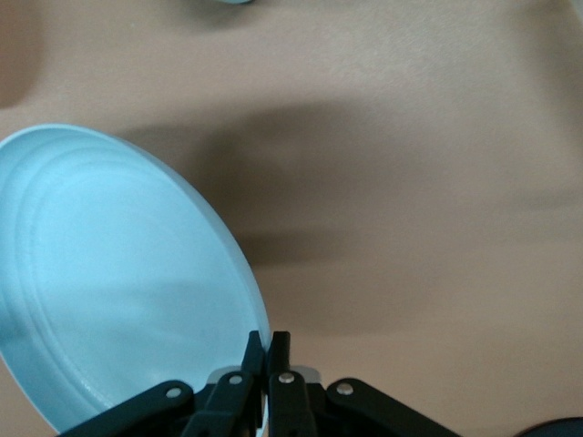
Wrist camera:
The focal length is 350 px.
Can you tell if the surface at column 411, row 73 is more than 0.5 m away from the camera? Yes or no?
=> no
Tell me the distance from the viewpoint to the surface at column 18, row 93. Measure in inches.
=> 10.8
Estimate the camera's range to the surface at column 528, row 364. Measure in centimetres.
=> 32.0
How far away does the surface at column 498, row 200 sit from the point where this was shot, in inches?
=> 10.7
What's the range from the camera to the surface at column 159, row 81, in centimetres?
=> 26.2
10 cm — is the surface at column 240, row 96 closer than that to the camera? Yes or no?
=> no
